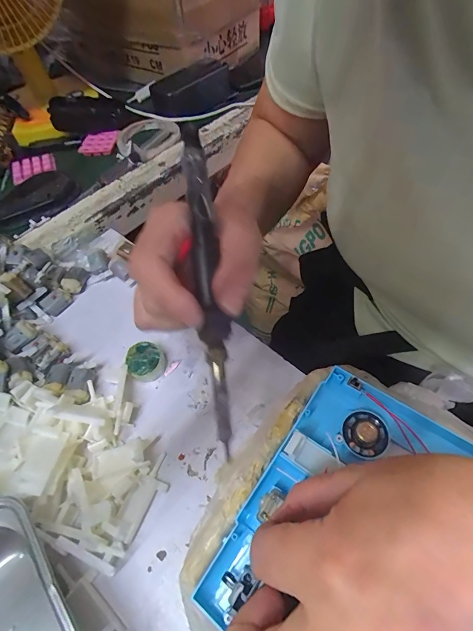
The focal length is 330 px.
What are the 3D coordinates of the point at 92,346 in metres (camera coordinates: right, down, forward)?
(-0.137, 0.030, 0.316)

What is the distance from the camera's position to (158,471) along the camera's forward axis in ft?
0.82

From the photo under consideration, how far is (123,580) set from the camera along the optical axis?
0.22 m

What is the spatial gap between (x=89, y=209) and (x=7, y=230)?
10.3 centimetres

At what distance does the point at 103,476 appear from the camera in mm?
237

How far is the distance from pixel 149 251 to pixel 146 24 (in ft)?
1.86

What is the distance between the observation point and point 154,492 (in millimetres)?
241

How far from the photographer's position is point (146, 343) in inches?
11.66

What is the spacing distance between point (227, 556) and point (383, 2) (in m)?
0.32

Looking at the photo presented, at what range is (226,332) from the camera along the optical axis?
18.7cm

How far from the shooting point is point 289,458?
21.0 centimetres

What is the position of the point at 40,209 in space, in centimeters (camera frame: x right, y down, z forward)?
(-24.6, -13.2, 41.7)

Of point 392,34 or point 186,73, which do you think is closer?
point 392,34

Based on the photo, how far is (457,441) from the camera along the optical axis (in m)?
0.21

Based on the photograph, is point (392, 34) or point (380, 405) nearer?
point (392, 34)

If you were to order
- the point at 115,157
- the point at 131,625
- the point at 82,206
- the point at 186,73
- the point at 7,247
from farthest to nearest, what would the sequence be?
the point at 186,73
the point at 115,157
the point at 82,206
the point at 7,247
the point at 131,625

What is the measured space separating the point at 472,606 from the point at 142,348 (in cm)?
25.3

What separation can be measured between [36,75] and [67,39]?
21.5cm

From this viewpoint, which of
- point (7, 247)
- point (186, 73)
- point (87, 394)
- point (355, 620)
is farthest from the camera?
point (186, 73)

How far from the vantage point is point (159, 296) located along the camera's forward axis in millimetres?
170

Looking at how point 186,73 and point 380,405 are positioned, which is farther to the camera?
point 186,73

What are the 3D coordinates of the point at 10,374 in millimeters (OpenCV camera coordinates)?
(-185, 48, 272)

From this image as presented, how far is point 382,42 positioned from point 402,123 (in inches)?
1.72
